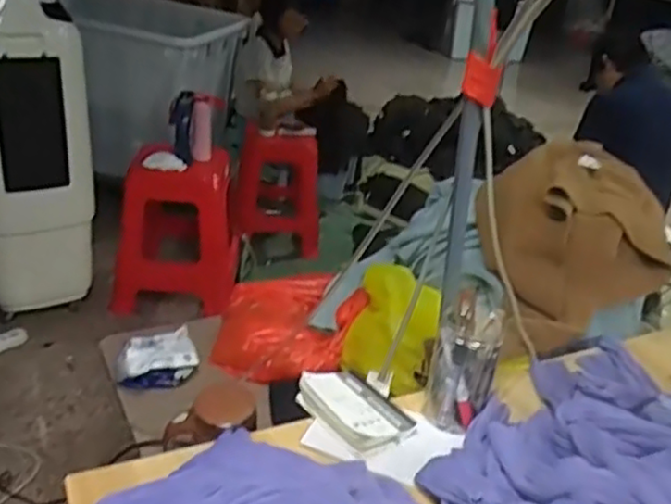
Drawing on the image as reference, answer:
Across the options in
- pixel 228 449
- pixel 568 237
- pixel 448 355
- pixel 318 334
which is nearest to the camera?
pixel 228 449

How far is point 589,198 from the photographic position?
114.8 cm

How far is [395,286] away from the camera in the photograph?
1.100 meters

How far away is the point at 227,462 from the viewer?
0.742 meters

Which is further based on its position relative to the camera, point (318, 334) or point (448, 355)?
point (318, 334)

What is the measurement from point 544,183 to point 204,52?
1.738 metres

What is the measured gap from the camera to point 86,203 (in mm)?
2009

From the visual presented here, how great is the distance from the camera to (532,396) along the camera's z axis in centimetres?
99.5

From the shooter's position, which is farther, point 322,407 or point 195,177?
point 195,177

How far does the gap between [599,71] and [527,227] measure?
4.802ft

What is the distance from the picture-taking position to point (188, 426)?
94.4 cm

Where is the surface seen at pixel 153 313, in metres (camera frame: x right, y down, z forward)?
(-0.586, 0.198, 2.185)

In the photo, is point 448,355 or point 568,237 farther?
point 568,237

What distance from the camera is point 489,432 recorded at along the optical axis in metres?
0.839

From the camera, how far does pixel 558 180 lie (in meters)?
1.163

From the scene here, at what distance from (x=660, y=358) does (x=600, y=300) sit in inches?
4.99

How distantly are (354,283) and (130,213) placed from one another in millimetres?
1094

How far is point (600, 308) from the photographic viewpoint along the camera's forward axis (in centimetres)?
114.8

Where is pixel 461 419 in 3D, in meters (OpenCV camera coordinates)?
(0.162, 0.215, 0.883)

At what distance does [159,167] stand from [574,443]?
5.243ft

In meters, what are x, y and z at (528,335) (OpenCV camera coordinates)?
(0.294, 0.127, 1.044)

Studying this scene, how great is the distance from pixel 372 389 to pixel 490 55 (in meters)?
0.455

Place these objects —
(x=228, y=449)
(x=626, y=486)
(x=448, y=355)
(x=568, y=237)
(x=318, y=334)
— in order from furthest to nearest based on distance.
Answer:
(x=318, y=334), (x=568, y=237), (x=448, y=355), (x=228, y=449), (x=626, y=486)
